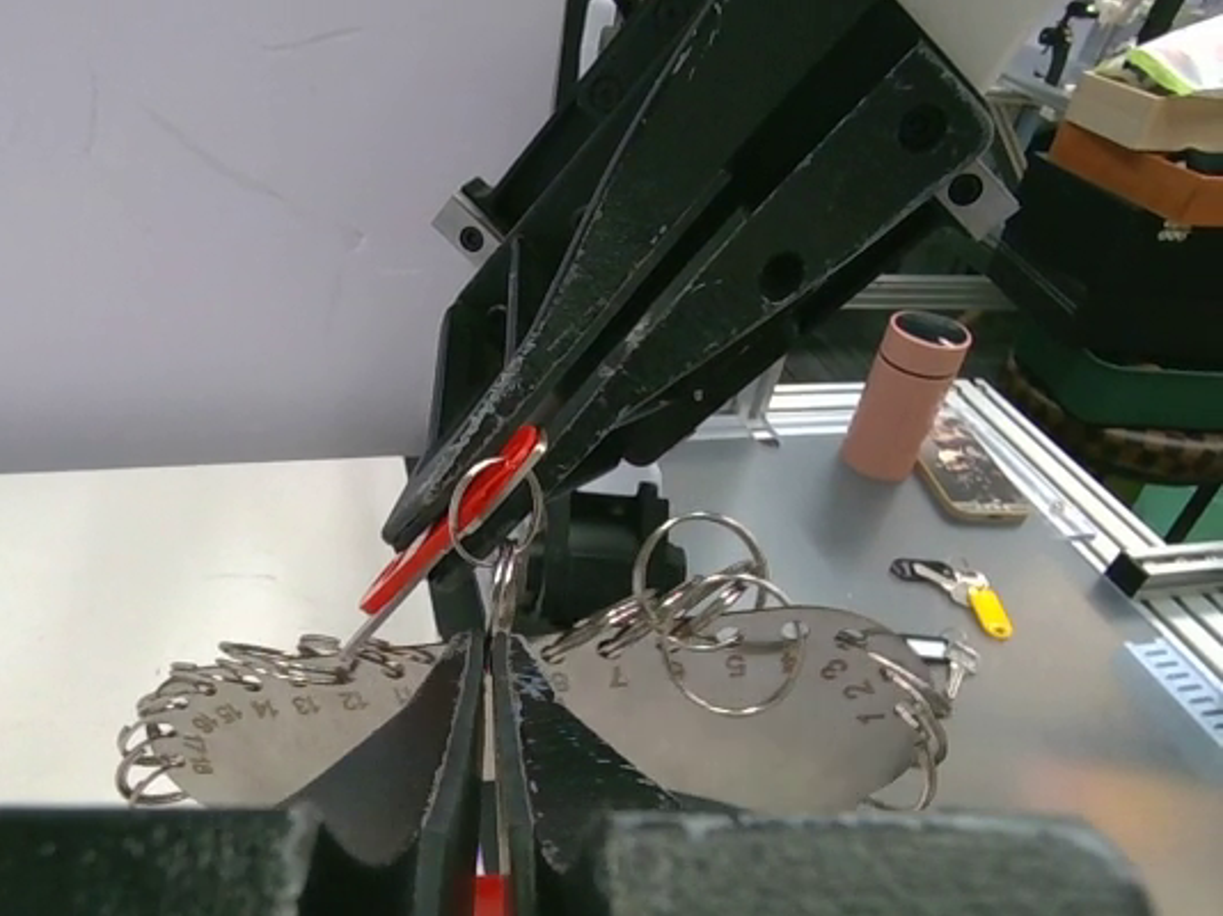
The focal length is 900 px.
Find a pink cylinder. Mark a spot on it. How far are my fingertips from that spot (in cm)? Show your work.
Where the fingertips would meet: at (485, 653), depth ~ 14.9 cm
Pink cylinder: at (926, 346), depth ~ 70.9 cm
Forward = object depth - fingertip depth = 70.9 - 14.9 = 56.0 cm
Right of the fingertips ~ 34.4 cm
Down from the fingertips ~ -17.8 cm
Total distance = sqrt(forward**2 + right**2 + down**2) = sqrt(56.0**2 + 34.4**2 + (-17.8)**2) = 68.1 cm
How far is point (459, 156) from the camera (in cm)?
67.1
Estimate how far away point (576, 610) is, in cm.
48.4
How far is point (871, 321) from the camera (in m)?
2.574
